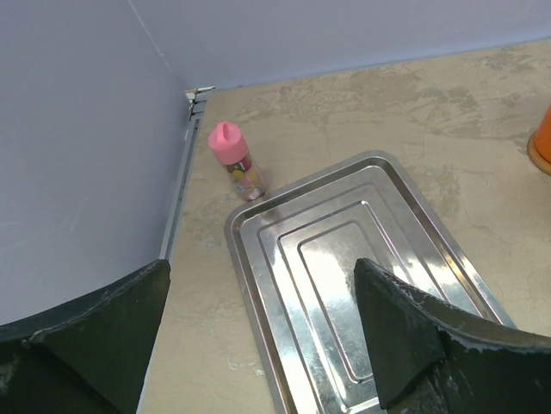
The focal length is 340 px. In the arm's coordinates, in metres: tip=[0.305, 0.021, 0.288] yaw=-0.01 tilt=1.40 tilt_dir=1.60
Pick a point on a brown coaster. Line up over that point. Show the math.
Brown coaster: at (536, 155)
Spot straight below the gripper: (329, 358)
Offset right in the picture ≈ 0.284 m
Offset up in the picture ≈ 0.219 m
Picture right, in the arm's axes = (cos(yaw), sin(yaw)) = (cos(-0.01), sin(-0.01)) = (1.000, -0.010)
Picture up, in the arm's axes = (-sin(yaw), cos(yaw)) = (0.010, 1.000)
Move = offset right · picture right + offset up · picture up = 0.284 · (1.000, -0.010) + 0.219 · (0.010, 1.000) = (0.286, 0.216) m
Goal = tip + move = (0.305, 0.021) + (0.286, 0.216) = (0.591, 0.237) m
Distance to move = √(0.286² + 0.216²) = 0.358 m
Lined up already (within 0.02 m)? 0.358 ≥ 0.02, so no
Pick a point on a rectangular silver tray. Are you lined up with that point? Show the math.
Rectangular silver tray: at (297, 241)
Spot straight below the gripper: (329, 358)
Offset right in the picture ≈ -0.029 m
Offset up in the picture ≈ 0.146 m
Picture right, in the arm's axes = (cos(yaw), sin(yaw)) = (cos(-0.01), sin(-0.01)) = (1.000, -0.010)
Picture up, in the arm's axes = (-sin(yaw), cos(yaw)) = (0.010, 1.000)
Move = offset right · picture right + offset up · picture up = -0.029 · (1.000, -0.010) + 0.146 · (0.010, 1.000) = (-0.028, 0.146) m
Goal = tip + move = (0.305, 0.021) + (-0.028, 0.146) = (0.277, 0.167) m
Distance to move = √((-0.028)² + 0.146²) = 0.149 m
Lined up (within 0.02 m)? 0.149 ≥ 0.02, so no
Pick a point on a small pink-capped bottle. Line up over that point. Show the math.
Small pink-capped bottle: at (226, 141)
Spot straight below the gripper: (329, 358)
Offset right in the picture ≈ -0.085 m
Offset up in the picture ≈ 0.217 m
Picture right, in the arm's axes = (cos(yaw), sin(yaw)) = (cos(-0.01), sin(-0.01)) = (1.000, -0.010)
Picture up, in the arm's axes = (-sin(yaw), cos(yaw)) = (0.010, 1.000)
Move = offset right · picture right + offset up · picture up = -0.085 · (1.000, -0.010) + 0.217 · (0.010, 1.000) = (-0.083, 0.218) m
Goal = tip + move = (0.305, 0.021) + (-0.083, 0.218) = (0.222, 0.239) m
Distance to move = √((-0.083)² + 0.218²) = 0.233 m
Lined up already (within 0.02 m)? 0.233 ≥ 0.02, so no
